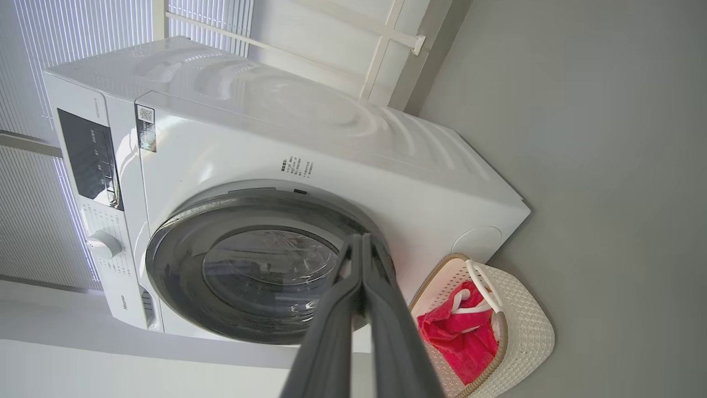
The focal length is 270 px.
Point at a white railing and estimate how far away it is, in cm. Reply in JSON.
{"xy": [347, 15], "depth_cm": 103.9}
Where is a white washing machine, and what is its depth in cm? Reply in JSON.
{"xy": [234, 165], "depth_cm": 42.0}
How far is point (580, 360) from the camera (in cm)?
38.6
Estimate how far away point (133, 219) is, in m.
0.474
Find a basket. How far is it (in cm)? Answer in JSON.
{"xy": [523, 332], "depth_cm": 41.1}
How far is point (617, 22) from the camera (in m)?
0.433
